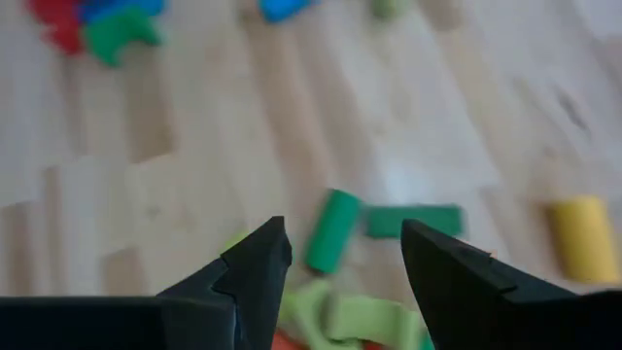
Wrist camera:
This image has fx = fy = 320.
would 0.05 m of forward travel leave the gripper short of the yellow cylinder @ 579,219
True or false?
True

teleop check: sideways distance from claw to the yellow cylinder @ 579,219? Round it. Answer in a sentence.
Lining my fingers up with the yellow cylinder @ 579,219 takes a sideways move of 0.18 m to the right.

